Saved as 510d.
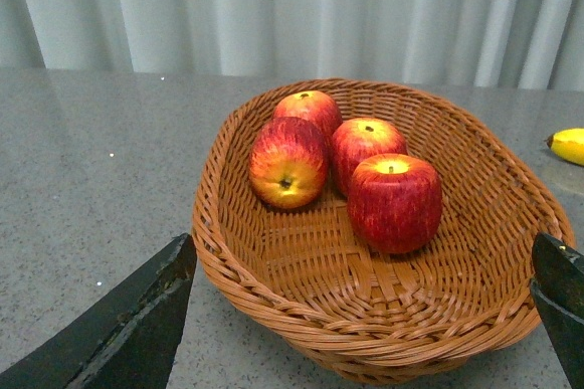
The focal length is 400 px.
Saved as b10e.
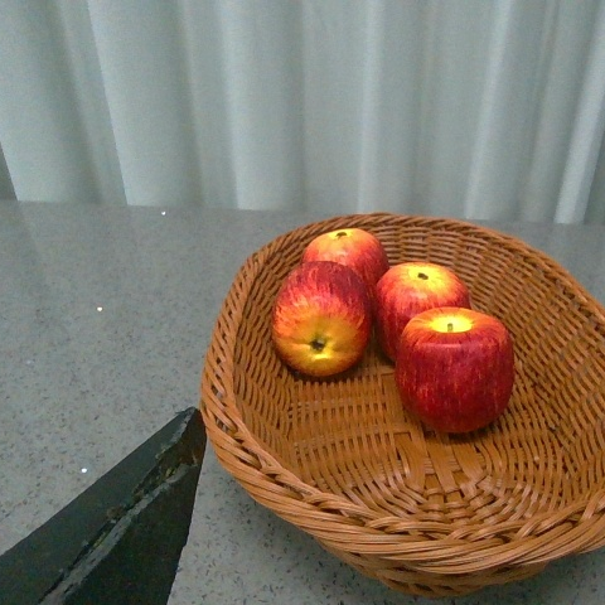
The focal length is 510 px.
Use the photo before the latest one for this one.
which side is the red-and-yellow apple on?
right
